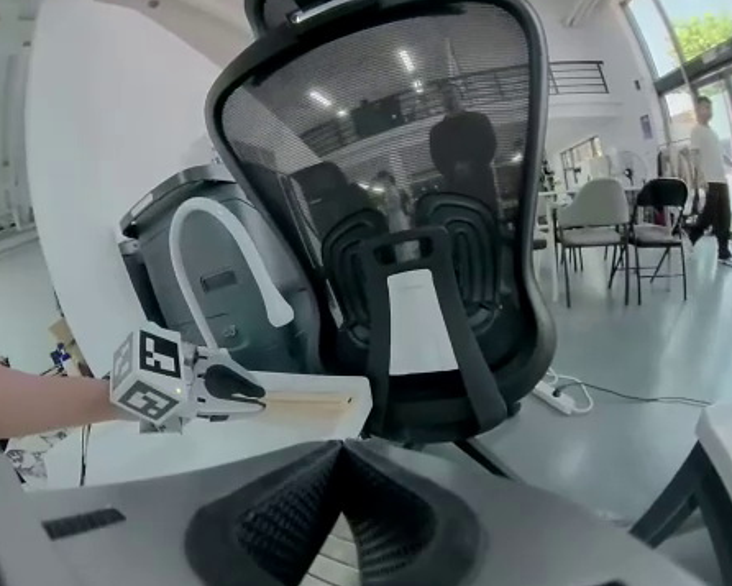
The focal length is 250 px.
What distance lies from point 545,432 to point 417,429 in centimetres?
63.8

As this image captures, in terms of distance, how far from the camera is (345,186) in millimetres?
370

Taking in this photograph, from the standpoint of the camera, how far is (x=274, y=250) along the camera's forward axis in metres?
0.727

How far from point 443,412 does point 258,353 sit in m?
0.570

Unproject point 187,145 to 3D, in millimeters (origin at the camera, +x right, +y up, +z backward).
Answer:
(-1454, 1287, -1640)

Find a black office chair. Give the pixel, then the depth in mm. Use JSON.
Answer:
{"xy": [386, 225], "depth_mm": 394}

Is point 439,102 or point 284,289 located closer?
point 439,102

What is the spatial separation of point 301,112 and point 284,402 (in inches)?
17.43

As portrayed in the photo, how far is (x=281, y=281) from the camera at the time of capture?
0.737 metres

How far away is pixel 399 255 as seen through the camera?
0.327m

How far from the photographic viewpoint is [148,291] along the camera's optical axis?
733 millimetres

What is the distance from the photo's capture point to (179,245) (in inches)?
12.55

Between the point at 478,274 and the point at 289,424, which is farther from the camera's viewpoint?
the point at 478,274

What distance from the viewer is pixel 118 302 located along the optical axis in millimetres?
613

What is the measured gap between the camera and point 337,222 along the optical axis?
0.402m

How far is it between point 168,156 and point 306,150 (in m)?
2.044

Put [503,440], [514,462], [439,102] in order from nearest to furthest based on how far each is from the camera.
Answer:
1. [439,102]
2. [514,462]
3. [503,440]

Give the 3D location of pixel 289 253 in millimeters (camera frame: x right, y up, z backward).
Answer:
(-134, 71, -426)
